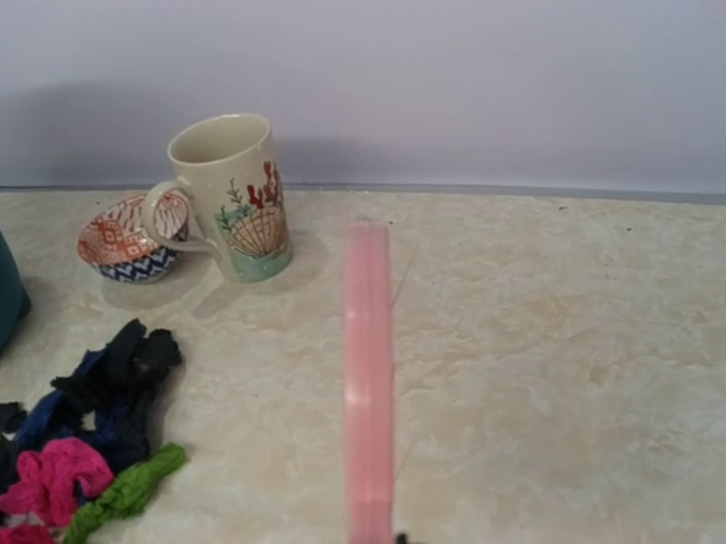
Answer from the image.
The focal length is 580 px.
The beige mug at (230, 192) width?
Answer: 125 mm.
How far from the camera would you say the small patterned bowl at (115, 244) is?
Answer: 584 mm.
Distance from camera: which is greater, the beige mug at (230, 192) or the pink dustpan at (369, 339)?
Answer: The beige mug.
